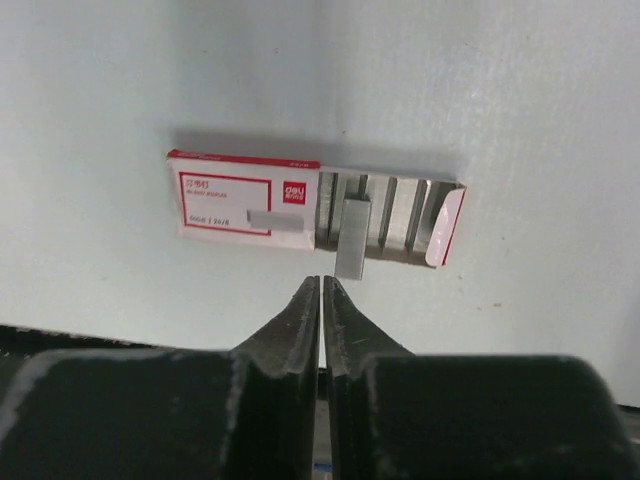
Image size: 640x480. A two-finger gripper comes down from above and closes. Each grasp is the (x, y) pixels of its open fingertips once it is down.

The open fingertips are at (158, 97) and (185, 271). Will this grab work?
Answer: No

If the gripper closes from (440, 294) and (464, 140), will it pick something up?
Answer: No

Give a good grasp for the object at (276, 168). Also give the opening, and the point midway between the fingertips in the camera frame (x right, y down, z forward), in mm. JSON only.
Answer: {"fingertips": [[306, 262], [318, 136]], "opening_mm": 61, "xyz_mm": [-6, -18, 179]}

